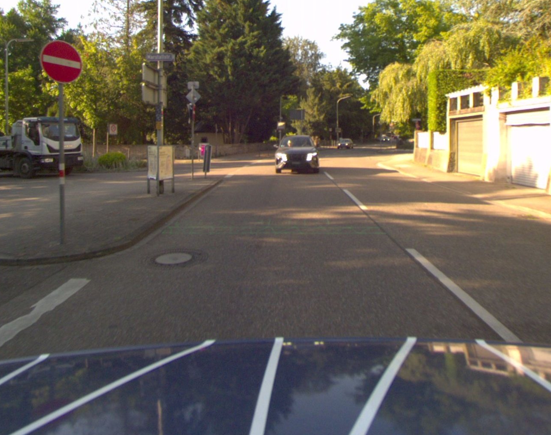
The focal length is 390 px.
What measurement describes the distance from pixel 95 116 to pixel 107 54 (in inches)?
202

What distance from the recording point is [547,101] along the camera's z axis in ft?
34.2

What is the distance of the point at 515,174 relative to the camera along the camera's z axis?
12.8m

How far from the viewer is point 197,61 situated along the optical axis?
33.8m

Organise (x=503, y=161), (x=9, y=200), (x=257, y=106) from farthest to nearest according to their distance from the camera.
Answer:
1. (x=257, y=106)
2. (x=503, y=161)
3. (x=9, y=200)

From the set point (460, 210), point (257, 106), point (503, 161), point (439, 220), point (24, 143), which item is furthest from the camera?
point (257, 106)

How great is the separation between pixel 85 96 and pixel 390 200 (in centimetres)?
2875

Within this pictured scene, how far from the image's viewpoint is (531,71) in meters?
11.7

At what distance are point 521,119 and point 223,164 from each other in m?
17.5

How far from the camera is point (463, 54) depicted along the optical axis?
17017mm

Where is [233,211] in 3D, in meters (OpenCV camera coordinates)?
(-0.95, -0.18, 9.01)

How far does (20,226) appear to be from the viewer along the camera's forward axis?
794 cm

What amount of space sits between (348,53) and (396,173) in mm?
22226

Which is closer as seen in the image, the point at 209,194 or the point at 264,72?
the point at 209,194

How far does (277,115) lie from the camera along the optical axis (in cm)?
4531

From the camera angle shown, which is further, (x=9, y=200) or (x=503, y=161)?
(x=503, y=161)

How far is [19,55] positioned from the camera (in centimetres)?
4133

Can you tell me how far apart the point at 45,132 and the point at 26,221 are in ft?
41.7

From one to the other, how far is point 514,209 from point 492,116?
4.84 meters

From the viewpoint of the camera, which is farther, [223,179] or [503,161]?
[223,179]

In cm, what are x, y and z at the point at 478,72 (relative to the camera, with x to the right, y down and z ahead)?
(983, -699, 1786)

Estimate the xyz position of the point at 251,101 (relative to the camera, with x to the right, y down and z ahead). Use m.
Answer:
(-2.14, -10.23, 33.31)

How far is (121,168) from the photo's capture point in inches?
809
